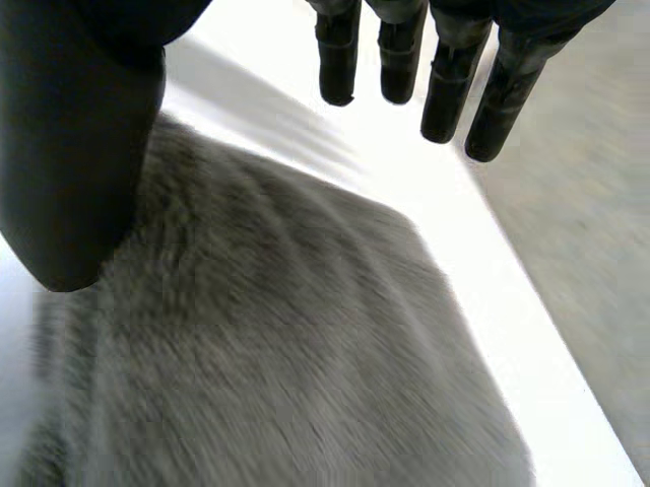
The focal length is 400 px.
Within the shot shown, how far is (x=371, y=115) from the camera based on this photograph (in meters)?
0.517

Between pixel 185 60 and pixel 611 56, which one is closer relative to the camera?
pixel 185 60

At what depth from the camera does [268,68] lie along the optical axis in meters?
0.386

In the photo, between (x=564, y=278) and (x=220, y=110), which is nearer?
(x=220, y=110)

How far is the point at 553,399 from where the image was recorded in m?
0.409

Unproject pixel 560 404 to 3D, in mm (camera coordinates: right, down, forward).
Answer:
(249, 172, 414)

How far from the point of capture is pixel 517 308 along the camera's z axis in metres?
0.491

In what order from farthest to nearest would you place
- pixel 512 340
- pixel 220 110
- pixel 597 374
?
pixel 597 374, pixel 512 340, pixel 220 110

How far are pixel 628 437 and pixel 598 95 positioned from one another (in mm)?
475

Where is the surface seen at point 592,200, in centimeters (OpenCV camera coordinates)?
(39.0, -5.7, 57.1)

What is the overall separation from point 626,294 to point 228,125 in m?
0.540

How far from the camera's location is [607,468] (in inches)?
16.03

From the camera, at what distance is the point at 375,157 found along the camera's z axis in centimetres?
44.0

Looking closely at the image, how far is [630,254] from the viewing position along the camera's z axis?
524 millimetres

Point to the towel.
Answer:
[296,355]

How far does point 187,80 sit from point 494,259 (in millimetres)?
436

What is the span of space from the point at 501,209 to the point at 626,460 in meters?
0.375

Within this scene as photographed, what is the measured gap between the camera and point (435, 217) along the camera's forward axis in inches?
18.40
